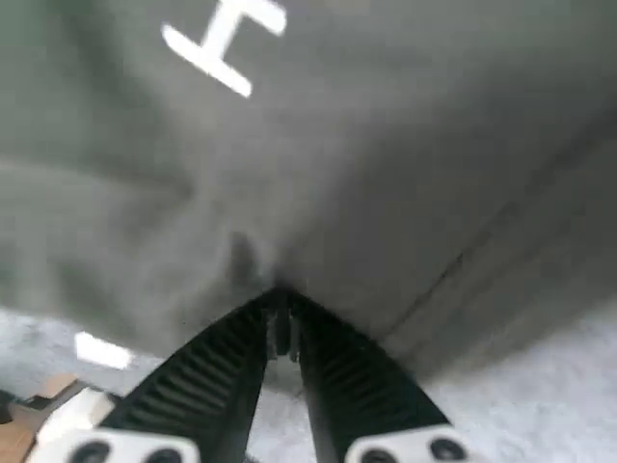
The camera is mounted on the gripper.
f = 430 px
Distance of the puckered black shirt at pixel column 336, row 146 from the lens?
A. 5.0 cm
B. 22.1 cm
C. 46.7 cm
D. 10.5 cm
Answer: D
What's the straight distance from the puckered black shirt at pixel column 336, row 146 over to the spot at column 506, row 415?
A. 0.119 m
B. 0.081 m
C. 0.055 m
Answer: A
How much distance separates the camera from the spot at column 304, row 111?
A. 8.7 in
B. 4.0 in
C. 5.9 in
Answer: B
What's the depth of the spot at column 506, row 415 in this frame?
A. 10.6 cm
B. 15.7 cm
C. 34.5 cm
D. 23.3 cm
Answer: B
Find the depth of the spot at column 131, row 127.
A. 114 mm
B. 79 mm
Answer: A
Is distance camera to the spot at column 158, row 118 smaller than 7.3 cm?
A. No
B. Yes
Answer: A
